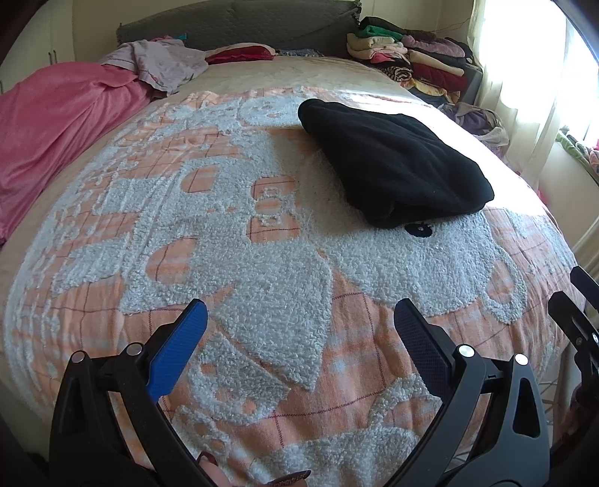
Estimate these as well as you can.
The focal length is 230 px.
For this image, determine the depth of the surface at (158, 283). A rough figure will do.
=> 0.15 m
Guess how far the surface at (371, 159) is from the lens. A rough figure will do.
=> 0.20 m
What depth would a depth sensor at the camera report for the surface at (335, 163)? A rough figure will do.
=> 0.24 m
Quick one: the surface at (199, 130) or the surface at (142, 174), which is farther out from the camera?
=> The surface at (199, 130)
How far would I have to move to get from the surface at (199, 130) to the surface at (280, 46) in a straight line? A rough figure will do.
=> 1.70 m
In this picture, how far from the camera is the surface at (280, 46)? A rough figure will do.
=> 1.37 m
